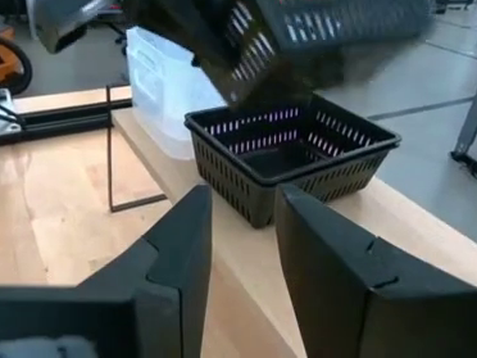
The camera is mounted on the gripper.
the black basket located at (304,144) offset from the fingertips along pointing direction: 0.29 meters
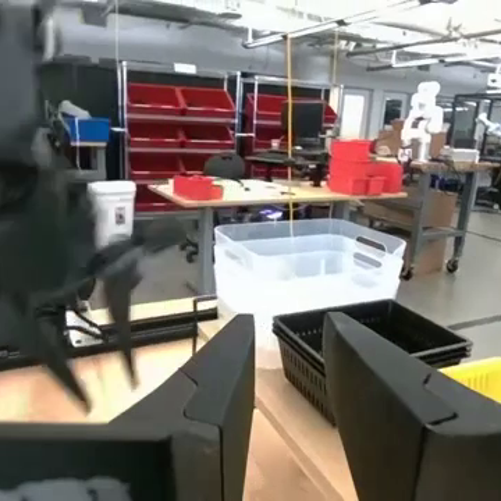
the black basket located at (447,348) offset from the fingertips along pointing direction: 0.23 meters
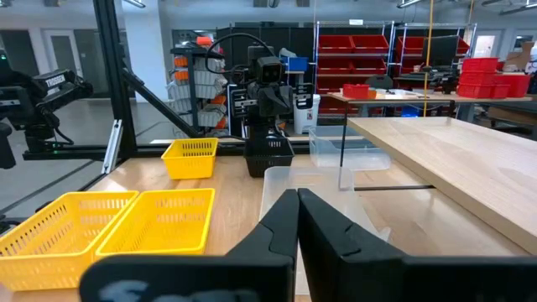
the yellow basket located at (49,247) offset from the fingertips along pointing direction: 0.19 meters
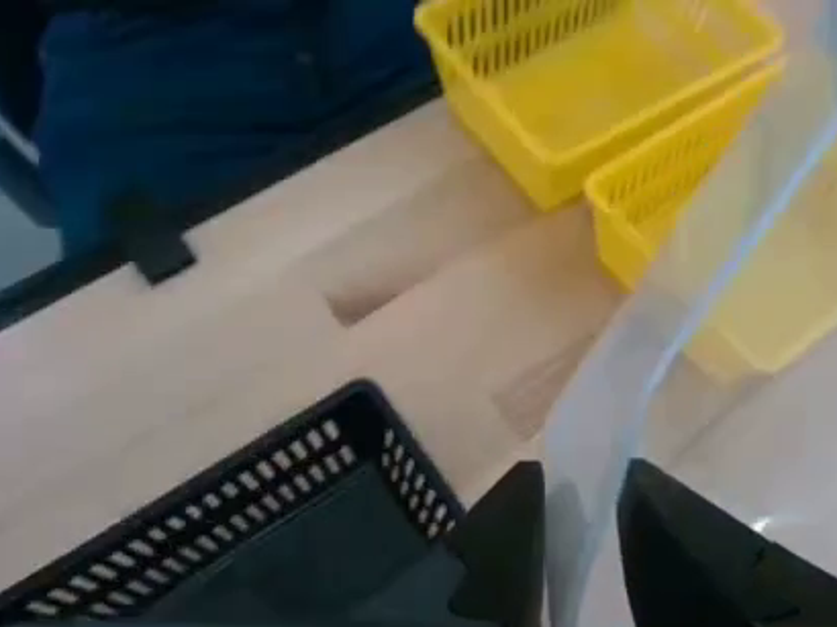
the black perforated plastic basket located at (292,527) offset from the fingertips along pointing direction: 0.13 meters
